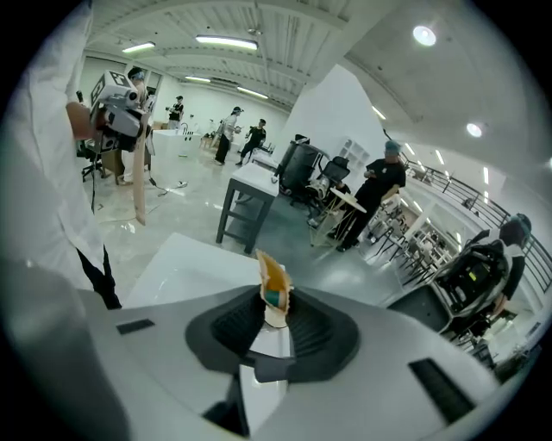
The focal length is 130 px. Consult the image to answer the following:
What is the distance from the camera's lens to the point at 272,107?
4.08 m

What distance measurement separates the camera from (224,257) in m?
0.38

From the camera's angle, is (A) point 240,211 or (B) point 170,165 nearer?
(A) point 240,211

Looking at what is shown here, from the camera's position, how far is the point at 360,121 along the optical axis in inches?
102.35

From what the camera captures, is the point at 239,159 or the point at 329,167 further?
the point at 239,159

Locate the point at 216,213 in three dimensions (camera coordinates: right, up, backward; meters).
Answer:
(-0.864, 0.112, -1.698)

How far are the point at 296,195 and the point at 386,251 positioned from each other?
9.145ft

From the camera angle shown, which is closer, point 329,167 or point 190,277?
point 190,277

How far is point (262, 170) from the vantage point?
4.479 feet

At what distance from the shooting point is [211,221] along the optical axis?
1.54m

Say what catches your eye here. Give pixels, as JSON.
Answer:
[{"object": "tan toothbrush", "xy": [272, 284]}]

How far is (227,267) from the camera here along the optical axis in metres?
0.36

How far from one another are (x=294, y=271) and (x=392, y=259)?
119.26 inches

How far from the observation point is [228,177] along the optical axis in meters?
2.82

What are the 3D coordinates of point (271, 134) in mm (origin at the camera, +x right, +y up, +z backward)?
(-277, 3479, -4630)

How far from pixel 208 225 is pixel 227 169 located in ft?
7.52

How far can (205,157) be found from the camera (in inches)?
131.25

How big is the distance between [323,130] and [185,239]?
344.0 cm
